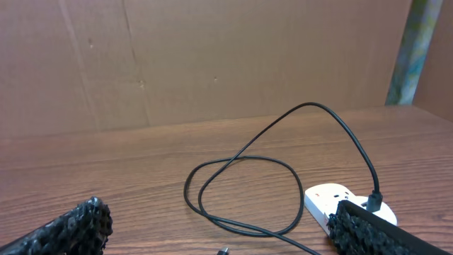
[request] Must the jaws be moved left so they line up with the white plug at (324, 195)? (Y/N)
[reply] N
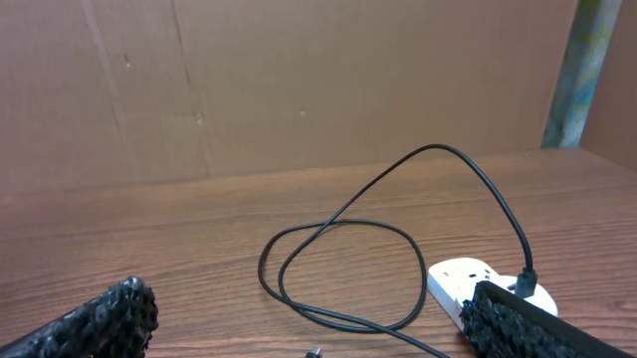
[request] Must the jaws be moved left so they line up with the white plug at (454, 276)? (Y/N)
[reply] N
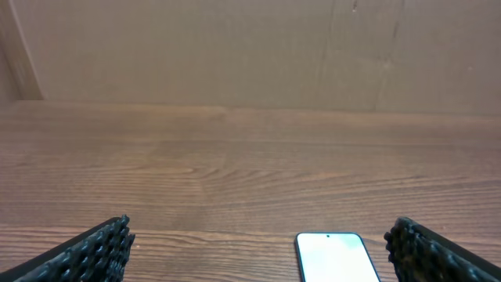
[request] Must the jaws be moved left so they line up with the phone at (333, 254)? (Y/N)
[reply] N
